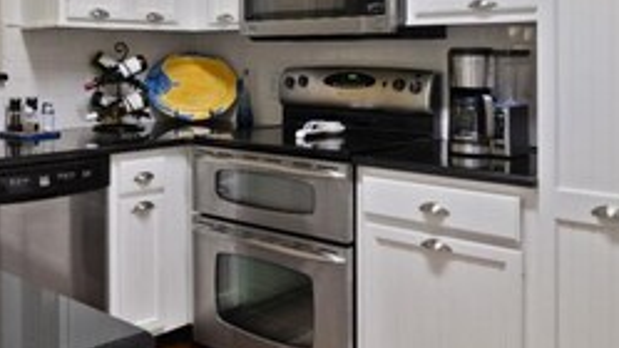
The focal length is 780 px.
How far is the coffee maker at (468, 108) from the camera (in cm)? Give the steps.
Opposite edges: (471, 48), (471, 155)
Actual size ≈ 37.4 cm
Apparent size = 155 - 48 = 107 px
Depth = focal length × actual size / apparent size = 780 × 37.4 / 107 = 272.6 cm
